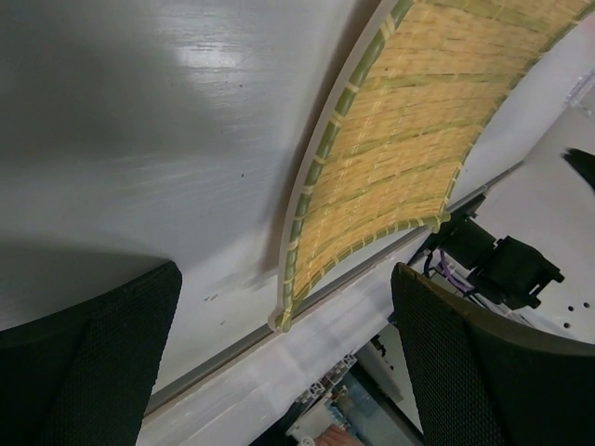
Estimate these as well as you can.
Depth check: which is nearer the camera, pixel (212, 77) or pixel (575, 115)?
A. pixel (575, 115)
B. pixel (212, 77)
B
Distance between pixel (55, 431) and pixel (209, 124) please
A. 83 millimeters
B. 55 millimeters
A
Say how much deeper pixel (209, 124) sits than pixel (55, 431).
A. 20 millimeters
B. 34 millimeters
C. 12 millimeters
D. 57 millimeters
B
